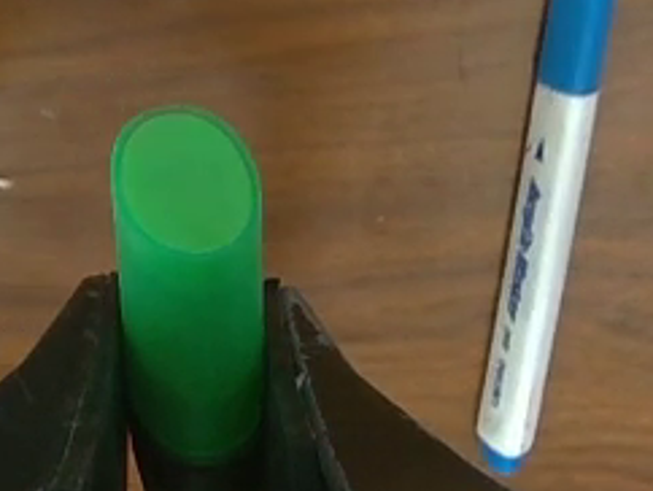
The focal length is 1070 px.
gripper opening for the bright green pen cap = 1.5 centimeters
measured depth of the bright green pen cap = 10.9 centimeters
